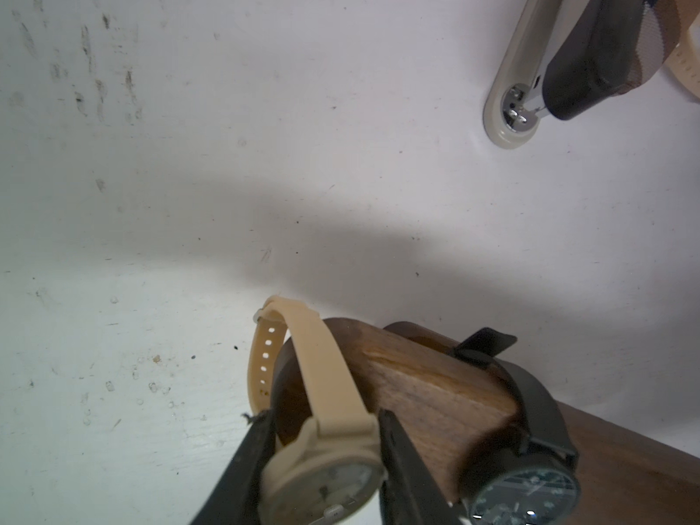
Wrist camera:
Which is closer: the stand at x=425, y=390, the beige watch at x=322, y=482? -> beige watch
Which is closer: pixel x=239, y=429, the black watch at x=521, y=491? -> black watch at x=521, y=491
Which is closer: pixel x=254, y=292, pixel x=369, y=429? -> pixel x=369, y=429
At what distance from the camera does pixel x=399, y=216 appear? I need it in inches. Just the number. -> 7.4
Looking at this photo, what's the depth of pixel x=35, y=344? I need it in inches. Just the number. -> 5.6
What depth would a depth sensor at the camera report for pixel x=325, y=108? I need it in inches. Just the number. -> 6.8
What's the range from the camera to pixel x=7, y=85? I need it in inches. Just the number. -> 5.2
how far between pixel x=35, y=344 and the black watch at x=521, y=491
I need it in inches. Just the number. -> 9.0
